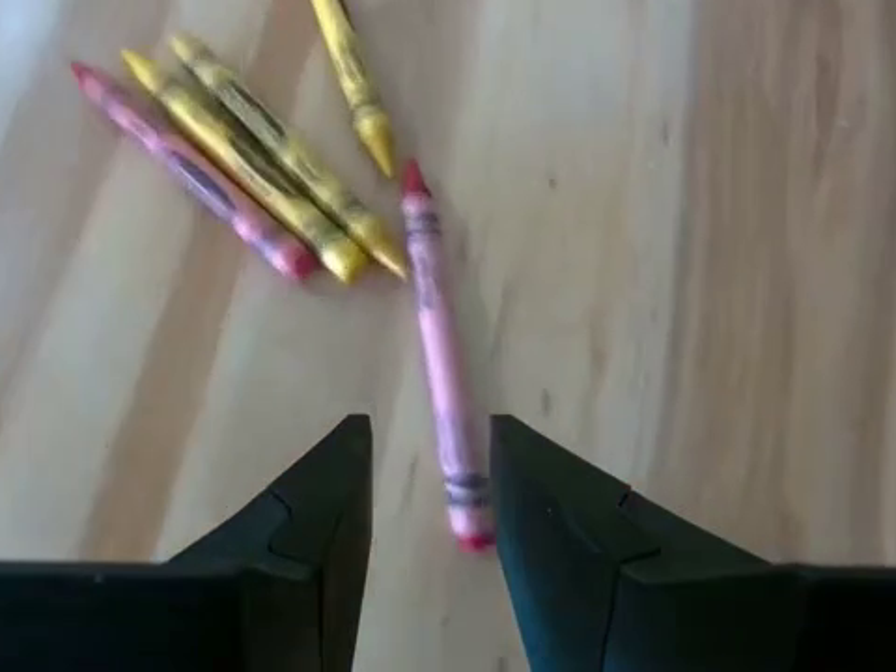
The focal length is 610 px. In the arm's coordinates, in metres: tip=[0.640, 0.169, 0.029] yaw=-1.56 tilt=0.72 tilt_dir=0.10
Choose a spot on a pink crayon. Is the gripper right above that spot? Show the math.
Pink crayon: at (462, 463)
Spot straight below the gripper: (437, 468)
Gap right in the picture ~ 0.006 m
Gap up in the picture ~ 0.001 m
Picture right, in the arm's axes = (cos(yaw), sin(yaw)) = (cos(-1.56), sin(-1.56)) = (0.011, -1.000)
Picture up, in the arm's axes = (-sin(yaw), cos(yaw)) = (1.000, 0.011)
Move = gap right * picture right + gap up * picture up = 0.006 * (0.011, -1.000) + 0.001 * (1.000, 0.011) = (0.001, -0.006) m
Target = tip + move = (0.640, 0.169) + (0.001, -0.006) = (0.641, 0.163) m
Distance to move = sqrt(0.001**2 + (-0.006)**2) = 0.006 m
Lined up (within 0.02 m)? 0.006 < 0.02, so yes
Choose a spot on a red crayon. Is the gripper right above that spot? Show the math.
Red crayon: at (213, 187)
Spot straight below the gripper: (437, 468)
Gap right in the picture ~ -0.054 m
Gap up in the picture ~ 0.072 m
Picture right, in the arm's axes = (cos(yaw), sin(yaw)) = (cos(-1.56), sin(-1.56)) = (0.011, -1.000)
Picture up, in the arm's axes = (-sin(yaw), cos(yaw)) = (1.000, 0.011)
Move = gap right * picture right + gap up * picture up = -0.054 * (0.011, -1.000) + 0.072 * (1.000, 0.011) = (0.071, 0.055) m
Target = tip + move = (0.640, 0.169) + (0.071, 0.055) = (0.711, 0.224) m
Distance to move = sqrt(0.071**2 + 0.055**2) = 0.090 m
Lined up (within 0.02 m)? 0.090 >= 0.02, so no
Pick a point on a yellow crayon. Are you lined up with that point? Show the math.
Yellow crayon: at (284, 146)
Spot straight below the gripper: (437, 468)
Gap right in the picture ~ -0.036 m
Gap up in the picture ~ 0.082 m
Picture right, in the arm's axes = (cos(yaw), sin(yaw)) = (cos(-1.56), sin(-1.56)) = (0.011, -1.000)
Picture up, in the arm's axes = (-sin(yaw), cos(yaw)) = (1.000, 0.011)
Move = gap right * picture right + gap up * picture up = -0.036 * (0.011, -1.000) + 0.082 * (1.000, 0.011) = (0.082, 0.037) m
Target = tip + move = (0.640, 0.169) + (0.082, 0.037) = (0.722, 0.206) m
Distance to move = sqrt(0.082**2 + 0.037**2) = 0.090 m
Lined up (within 0.02 m)? 0.090 >= 0.02, so no
